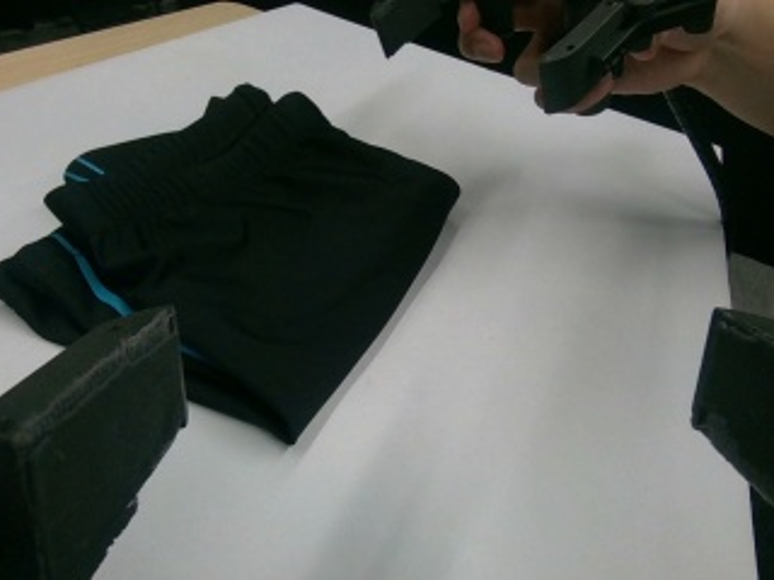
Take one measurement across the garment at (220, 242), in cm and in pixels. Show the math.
Real size: about 18.6 cm
Opposite edges: (73, 159), (379, 332)
Size in the image = sqrt((379 - 73)^2 + (332 - 159)^2) = 352 px
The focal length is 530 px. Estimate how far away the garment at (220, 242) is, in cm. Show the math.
Depth = focal length * real size / size in the image = 530 * 18.6 / 352 = 28.0 cm
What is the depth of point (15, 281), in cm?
22.4
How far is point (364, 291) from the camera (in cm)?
26.4
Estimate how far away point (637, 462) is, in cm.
23.5
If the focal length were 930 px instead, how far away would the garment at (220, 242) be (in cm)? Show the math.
Depth = focal length * real size / size in the image = 930 * 18.6 / 352 = 49.1 cm
